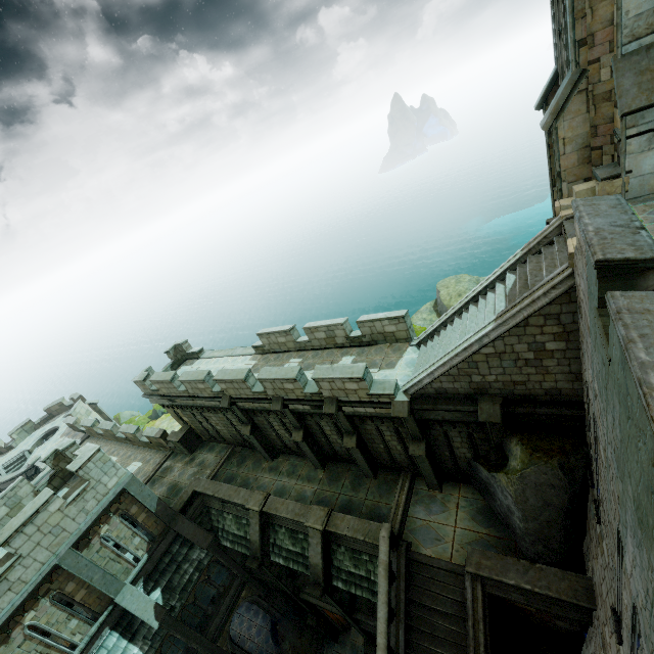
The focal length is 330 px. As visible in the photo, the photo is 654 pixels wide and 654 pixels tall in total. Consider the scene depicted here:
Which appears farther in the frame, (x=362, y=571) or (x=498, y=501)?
(x=362, y=571)

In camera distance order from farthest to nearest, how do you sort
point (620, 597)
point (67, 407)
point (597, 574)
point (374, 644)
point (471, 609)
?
point (67, 407) > point (374, 644) > point (471, 609) > point (597, 574) > point (620, 597)

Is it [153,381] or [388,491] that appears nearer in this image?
[388,491]

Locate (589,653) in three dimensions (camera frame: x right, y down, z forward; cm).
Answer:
(751, 936, 938)

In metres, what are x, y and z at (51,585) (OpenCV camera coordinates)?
(-10.80, 10.12, 12.82)

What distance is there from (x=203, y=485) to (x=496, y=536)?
14304 mm

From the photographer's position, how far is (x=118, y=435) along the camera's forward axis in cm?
2641

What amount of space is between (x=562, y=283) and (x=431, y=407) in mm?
5282

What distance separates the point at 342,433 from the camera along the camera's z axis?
47.9ft

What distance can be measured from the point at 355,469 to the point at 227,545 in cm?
802

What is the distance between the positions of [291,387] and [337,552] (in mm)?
6985

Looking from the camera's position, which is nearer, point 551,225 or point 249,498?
point 551,225

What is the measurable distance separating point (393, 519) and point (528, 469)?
19.7ft

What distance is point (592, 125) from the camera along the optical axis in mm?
8719

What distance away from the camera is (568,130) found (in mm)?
8992

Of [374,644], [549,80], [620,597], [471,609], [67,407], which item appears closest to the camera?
[620,597]

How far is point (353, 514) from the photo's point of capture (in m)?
13.8

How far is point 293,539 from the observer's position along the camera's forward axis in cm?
1472

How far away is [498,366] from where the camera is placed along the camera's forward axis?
30.0 ft

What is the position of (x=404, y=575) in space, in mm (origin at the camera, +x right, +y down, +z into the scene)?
(2746, 8858, 11641)

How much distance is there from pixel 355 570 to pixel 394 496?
3181 mm

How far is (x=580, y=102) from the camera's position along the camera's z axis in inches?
338

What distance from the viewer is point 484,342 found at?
8.88 m
